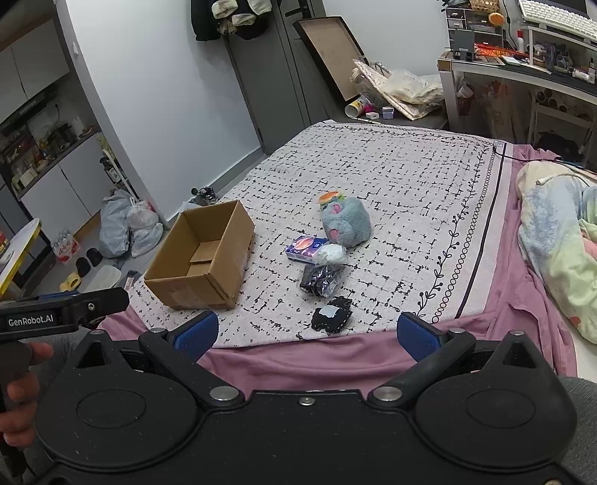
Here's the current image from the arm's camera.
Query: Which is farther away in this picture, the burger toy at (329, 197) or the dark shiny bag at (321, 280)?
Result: the burger toy
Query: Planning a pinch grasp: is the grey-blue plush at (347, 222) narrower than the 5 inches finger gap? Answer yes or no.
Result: yes
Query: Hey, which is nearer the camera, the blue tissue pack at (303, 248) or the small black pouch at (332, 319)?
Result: the small black pouch
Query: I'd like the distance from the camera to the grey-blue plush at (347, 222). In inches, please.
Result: ~17.2 inches
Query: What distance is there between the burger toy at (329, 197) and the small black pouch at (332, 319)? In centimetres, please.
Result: ~26.7 centimetres
